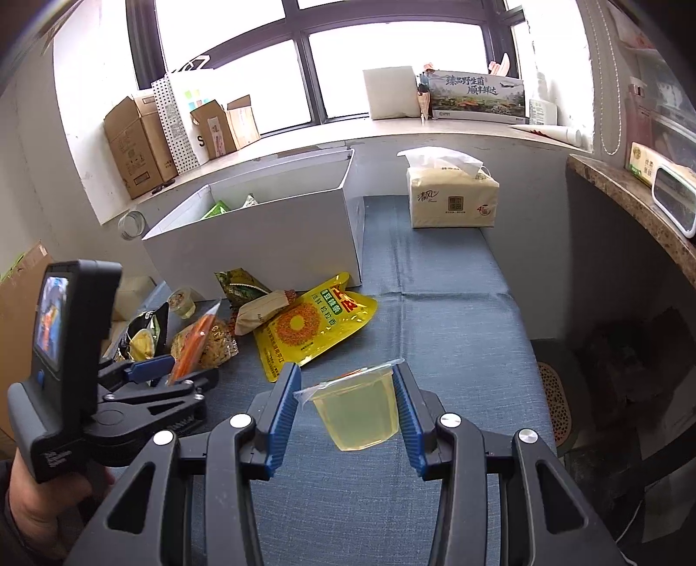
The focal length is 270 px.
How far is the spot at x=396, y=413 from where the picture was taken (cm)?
10.9
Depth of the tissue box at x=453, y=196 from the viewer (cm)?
34.0
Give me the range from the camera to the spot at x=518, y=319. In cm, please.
23.3
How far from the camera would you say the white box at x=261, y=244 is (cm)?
28.2
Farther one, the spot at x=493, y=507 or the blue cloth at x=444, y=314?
blue cloth at x=444, y=314
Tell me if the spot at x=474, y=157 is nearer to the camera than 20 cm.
no
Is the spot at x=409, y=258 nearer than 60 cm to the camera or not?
yes
